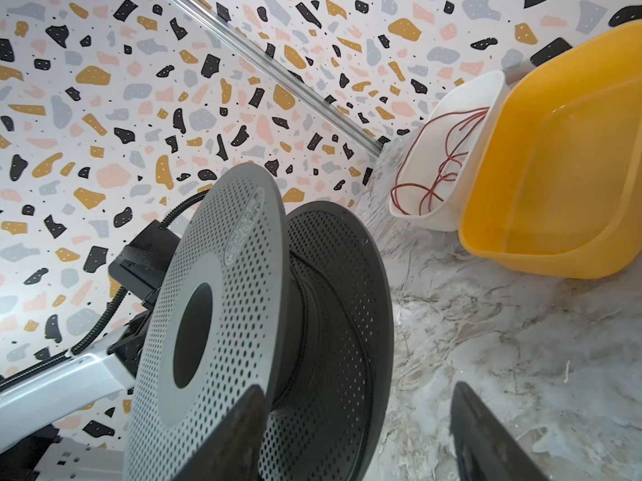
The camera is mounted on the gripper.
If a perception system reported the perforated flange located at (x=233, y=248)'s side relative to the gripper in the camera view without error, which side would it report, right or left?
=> Left.
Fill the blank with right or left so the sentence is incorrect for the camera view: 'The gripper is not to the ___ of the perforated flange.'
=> Right.
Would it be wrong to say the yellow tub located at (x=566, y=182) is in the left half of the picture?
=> Yes.
